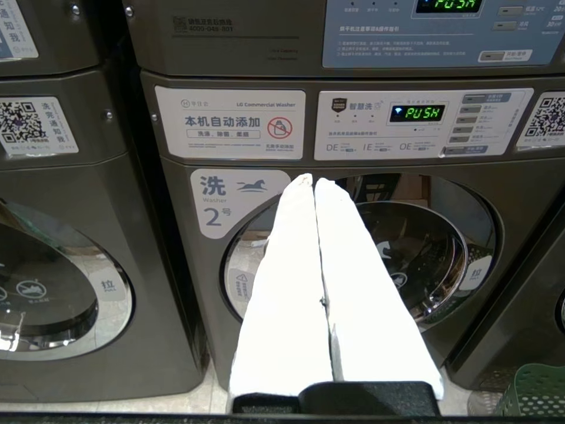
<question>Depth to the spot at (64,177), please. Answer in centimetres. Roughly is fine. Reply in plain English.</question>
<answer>In this image, the depth of the spot at (64,177) is roughly 56 centimetres.</answer>
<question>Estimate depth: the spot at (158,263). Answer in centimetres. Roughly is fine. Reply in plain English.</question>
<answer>The range from the camera to the spot at (158,263) is 76 centimetres.</answer>
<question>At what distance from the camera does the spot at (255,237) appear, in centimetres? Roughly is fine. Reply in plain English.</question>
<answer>Measured from the camera, the spot at (255,237) is 67 centimetres away.</answer>
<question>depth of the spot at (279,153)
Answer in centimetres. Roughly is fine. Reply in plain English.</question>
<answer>The spot at (279,153) appears at a camera distance of 54 centimetres.</answer>
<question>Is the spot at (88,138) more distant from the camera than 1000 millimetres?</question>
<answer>no</answer>
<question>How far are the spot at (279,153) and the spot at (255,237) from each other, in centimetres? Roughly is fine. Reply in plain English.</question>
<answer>The 3D distance between the spot at (279,153) and the spot at (255,237) comes to 18 centimetres.</answer>
